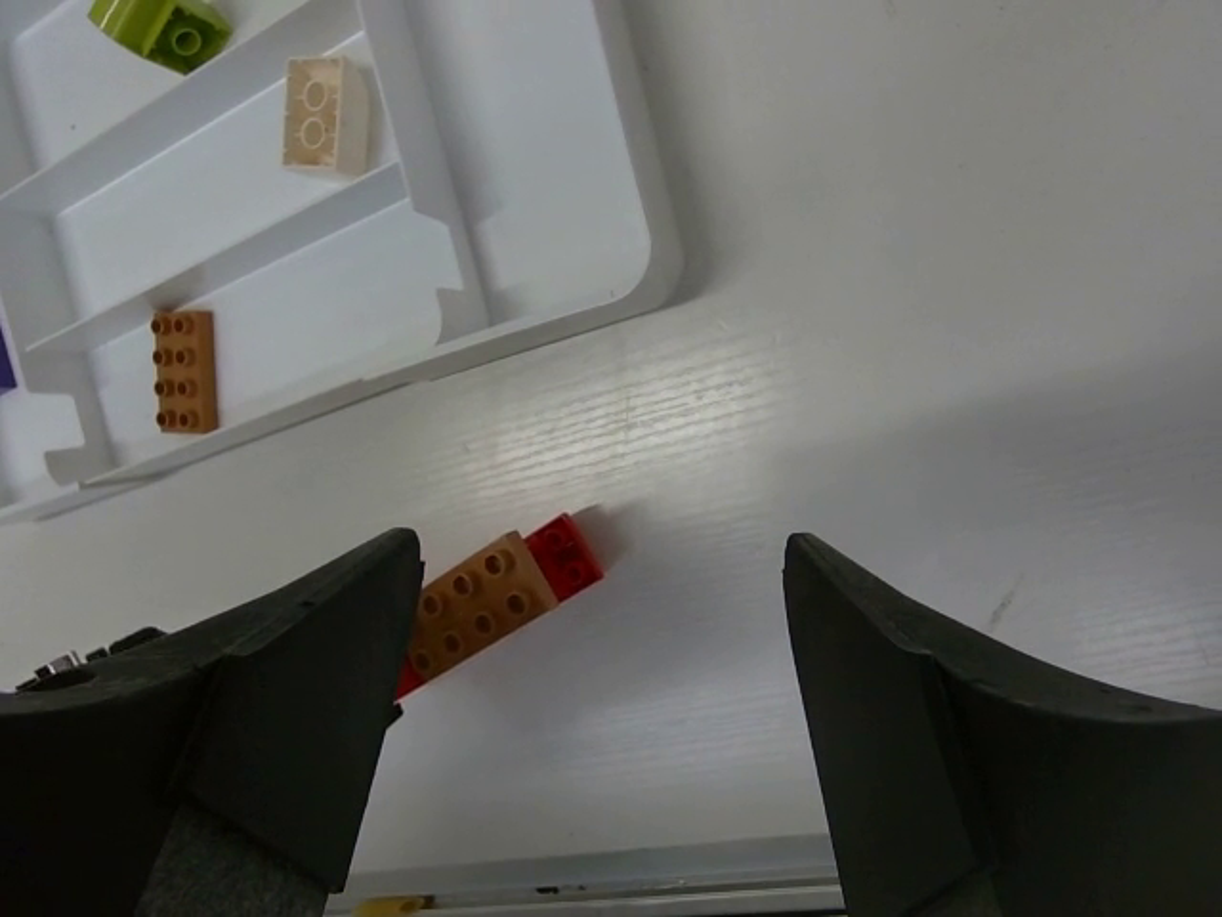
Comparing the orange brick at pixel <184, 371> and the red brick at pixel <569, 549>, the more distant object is the orange brick.
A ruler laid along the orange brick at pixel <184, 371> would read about 6.3 centimetres.
